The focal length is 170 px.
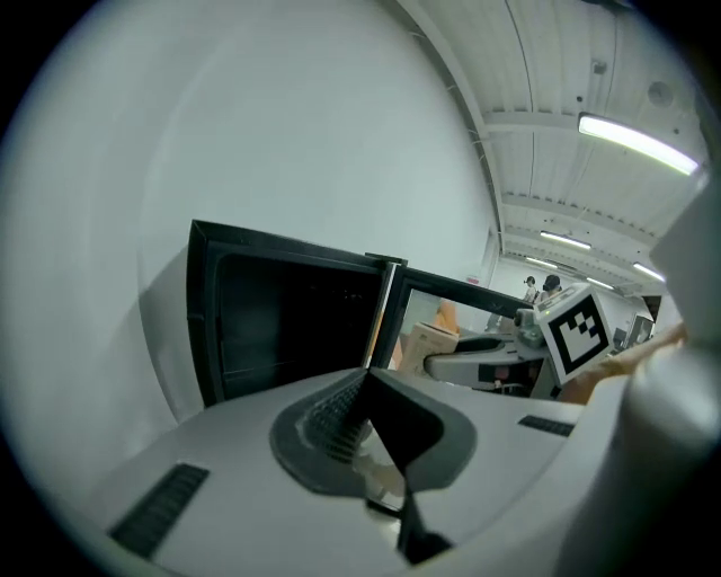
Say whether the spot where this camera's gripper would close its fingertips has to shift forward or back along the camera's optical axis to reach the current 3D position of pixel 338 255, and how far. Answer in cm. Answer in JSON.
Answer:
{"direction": "forward", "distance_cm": 16.2}

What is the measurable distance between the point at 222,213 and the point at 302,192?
9.80 inches

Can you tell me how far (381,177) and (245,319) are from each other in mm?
754

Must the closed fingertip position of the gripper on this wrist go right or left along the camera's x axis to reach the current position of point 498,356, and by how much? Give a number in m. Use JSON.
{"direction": "right", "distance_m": 0.126}

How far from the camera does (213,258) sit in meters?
0.154

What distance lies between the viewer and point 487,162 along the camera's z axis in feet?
4.955

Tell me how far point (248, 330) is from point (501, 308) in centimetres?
61.4

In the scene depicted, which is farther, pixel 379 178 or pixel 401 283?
pixel 379 178

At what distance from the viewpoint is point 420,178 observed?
859mm

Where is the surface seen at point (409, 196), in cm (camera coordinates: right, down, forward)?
(25.0, -48.4, 84.4)

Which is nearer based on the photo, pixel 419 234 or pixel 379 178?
pixel 379 178

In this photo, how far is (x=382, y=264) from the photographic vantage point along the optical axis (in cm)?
35.1

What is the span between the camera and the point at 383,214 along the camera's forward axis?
762 mm

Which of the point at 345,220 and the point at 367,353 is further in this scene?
the point at 345,220

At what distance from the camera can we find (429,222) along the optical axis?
1.058 metres

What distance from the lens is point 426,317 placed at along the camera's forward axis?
0.354m

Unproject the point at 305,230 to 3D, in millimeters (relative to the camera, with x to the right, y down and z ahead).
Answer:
(-194, -187, 543)

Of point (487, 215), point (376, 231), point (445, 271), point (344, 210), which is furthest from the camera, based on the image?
point (487, 215)

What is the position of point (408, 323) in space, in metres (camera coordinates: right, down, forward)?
(0.101, 0.086, 0.369)

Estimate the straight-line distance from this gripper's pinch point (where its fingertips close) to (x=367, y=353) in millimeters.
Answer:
327

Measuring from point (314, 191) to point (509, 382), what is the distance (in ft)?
2.127

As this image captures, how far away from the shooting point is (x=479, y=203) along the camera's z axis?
5.654ft

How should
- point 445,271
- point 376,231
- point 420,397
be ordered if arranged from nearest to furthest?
point 420,397 → point 376,231 → point 445,271

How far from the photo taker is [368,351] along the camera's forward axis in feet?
1.360

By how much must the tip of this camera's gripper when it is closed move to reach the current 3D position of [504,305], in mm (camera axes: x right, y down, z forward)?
(244, -17, 143)

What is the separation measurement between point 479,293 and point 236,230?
0.384m

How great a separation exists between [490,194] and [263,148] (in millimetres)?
2935
